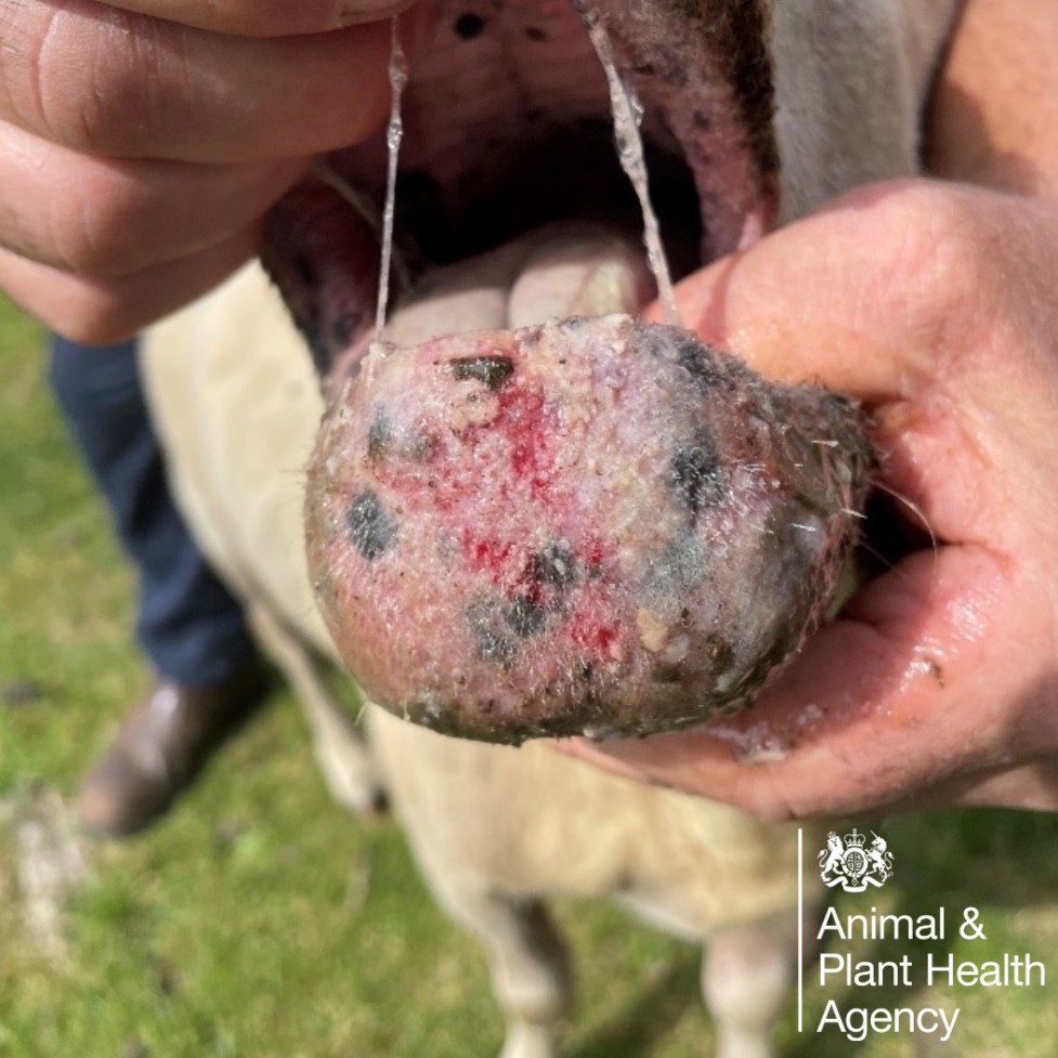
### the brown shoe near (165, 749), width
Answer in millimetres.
It measures about 97 millimetres.

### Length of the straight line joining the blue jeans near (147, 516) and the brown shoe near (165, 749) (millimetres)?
Estimated: 284 millimetres.

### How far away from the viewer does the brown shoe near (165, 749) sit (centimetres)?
Depth: 199.7 centimetres.

